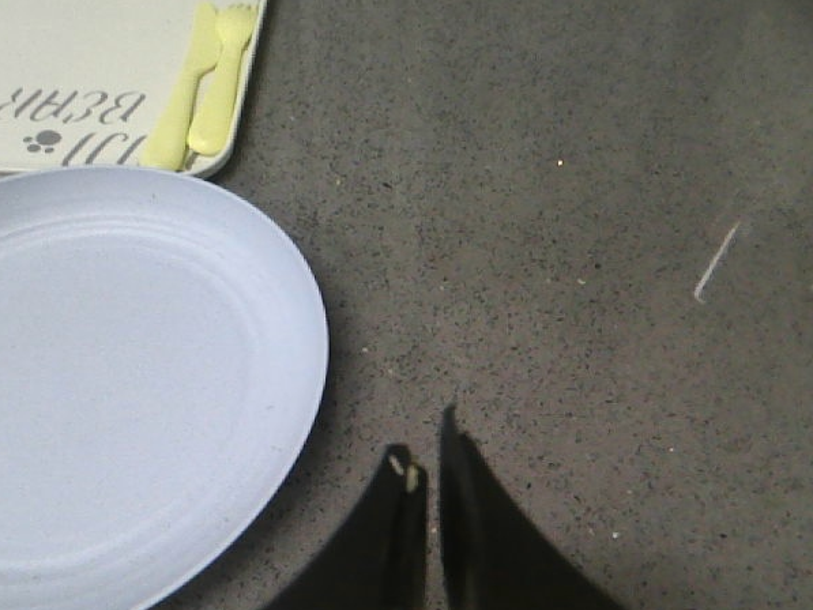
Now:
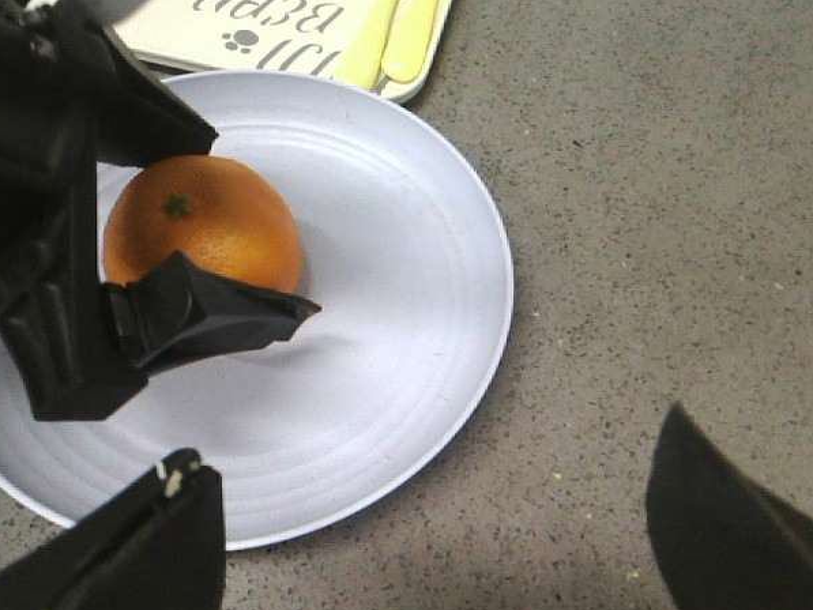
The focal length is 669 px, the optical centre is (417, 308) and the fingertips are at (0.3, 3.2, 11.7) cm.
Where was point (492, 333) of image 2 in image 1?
[315, 376]
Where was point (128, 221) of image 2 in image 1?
out of view
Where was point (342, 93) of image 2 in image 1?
[143, 176]
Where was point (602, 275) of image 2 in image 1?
[423, 301]
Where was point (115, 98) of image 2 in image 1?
out of view
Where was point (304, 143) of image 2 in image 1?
[115, 229]
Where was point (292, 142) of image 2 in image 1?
[102, 230]
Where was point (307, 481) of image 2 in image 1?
[147, 562]
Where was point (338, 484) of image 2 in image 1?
[177, 558]
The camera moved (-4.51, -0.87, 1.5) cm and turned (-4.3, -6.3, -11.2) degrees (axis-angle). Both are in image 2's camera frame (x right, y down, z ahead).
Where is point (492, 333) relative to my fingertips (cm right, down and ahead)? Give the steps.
Match in image 1: (315, 376)
Lens distortion: small
With the camera's turn undone = (315, 376) rotated by (4.3, 6.3, 11.2) degrees = (383, 312)
Parallax in x = 383 − 492 = -109 px
Pixels from centre = 383 − 417 = -34 px
Depth = (focal length × move right − pixels from centre × move ahead) ÷ parallax = (669 × (-4.51) − (-34) × 1.5) ÷ (-109) = (-3017.19 − (-51)) ÷ (-109) = -2966.19 ÷ (-109) = 27.2 cm
Right of the camera = (x − centre x) × depth ÷ focal length = (492 − 417) × 27.2 ÷ 669 = 3.0 cm
Down from the camera = (y − centre y) × depth ÷ focal length = (333 − 308) × 27.2 ÷ 669 = 1.0 cm
Offset = (right, down, depth) − fingertips = (3.0, 1.0, 27.2) − (0.3, 3.2, 11.7) = (2.7, -2.2, 15.5) cm
Between the fingers? no
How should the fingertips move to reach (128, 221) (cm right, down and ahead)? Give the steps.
Match in image 1: out of view, so can't triangulate
Depth ≈ 24.6 cm
Right of the camera = (x − centre x) × depth ÷ focal length = (128 − 417) × 24.6 ÷ 669 = -10.6 cm
Down from the camera = (y − centre y) × depth ÷ focal length = (221 − 308) × 24.6 ÷ 669 = -3.2 cm
Offset = (right, down, depth) − fingertips = (-10.6, -3.2, 24.6) − (0.3, 3.2, 11.7) = (-10.9, -6.4, 12.9) cm
Between the fingers? no
